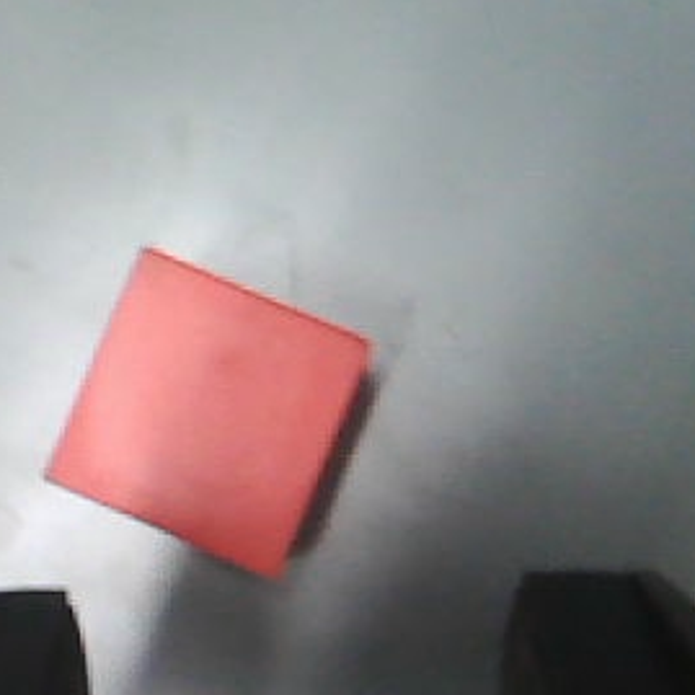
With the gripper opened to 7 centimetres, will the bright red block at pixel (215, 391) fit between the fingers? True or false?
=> true
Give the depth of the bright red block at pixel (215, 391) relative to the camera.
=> about 17.4 centimetres
